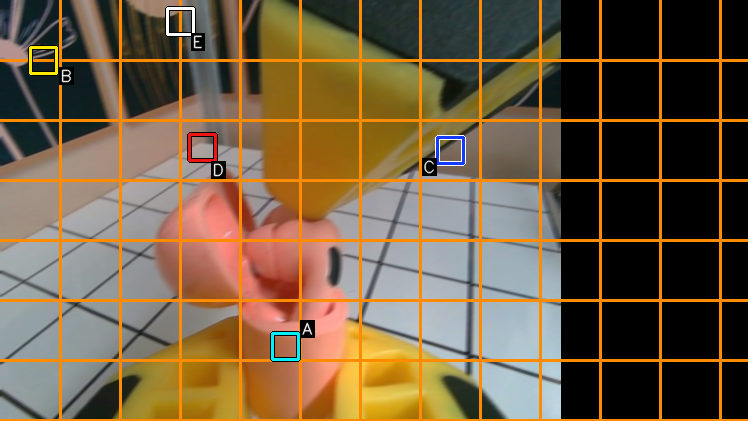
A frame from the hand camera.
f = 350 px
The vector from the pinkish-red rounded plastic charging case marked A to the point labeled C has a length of 0.701 m.
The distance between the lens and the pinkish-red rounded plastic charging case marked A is 0.059 m.
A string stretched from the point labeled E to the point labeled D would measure 0.269 m.
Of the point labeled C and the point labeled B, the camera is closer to the point labeled B.
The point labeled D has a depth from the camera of 0.817 m.
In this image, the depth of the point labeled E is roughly 0.728 m.
